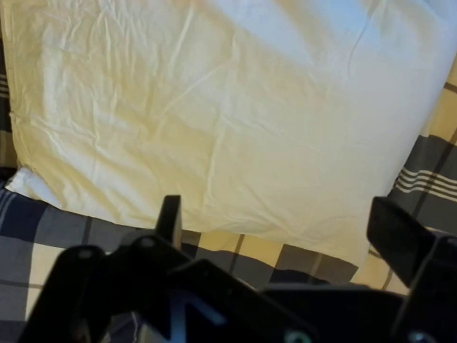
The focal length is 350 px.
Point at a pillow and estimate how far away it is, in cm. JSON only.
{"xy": [248, 106], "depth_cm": 45.8}
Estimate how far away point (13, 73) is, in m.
0.549
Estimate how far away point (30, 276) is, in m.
0.581
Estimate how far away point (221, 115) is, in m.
0.469
